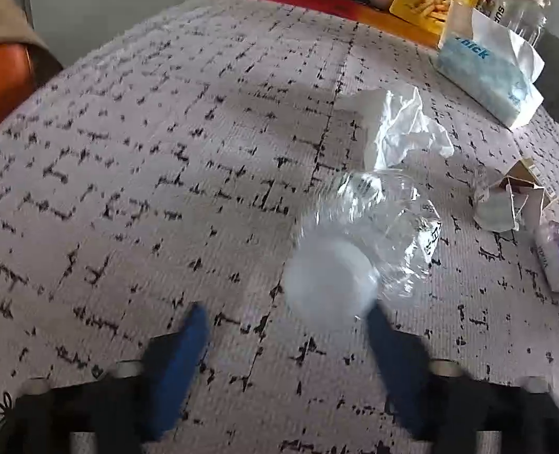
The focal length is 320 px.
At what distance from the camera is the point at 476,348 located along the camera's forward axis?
144mm

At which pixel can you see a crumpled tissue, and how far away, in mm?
(400, 125), 206 mm

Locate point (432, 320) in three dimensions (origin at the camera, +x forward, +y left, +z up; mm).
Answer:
(152, -80, -49)

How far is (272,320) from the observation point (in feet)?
0.461

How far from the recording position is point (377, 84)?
29.8 cm

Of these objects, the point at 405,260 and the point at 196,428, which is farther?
the point at 405,260

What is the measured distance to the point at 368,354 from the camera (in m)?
0.137

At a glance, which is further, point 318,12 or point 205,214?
point 318,12

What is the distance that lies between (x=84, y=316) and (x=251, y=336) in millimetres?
77

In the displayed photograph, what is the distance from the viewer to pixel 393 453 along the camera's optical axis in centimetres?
10.9

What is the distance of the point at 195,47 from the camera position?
0.954 ft

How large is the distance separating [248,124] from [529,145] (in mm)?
352

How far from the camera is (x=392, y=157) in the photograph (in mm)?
215

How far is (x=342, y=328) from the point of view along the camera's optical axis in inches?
5.63

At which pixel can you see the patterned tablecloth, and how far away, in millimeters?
(127, 183), 173 millimeters

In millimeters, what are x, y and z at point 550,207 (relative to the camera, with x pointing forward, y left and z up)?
(238, -269, 19)

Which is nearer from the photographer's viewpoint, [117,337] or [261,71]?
[117,337]

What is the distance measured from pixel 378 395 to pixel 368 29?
50.0cm

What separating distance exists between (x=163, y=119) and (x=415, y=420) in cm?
22.6

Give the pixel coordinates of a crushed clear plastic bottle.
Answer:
(337, 278)
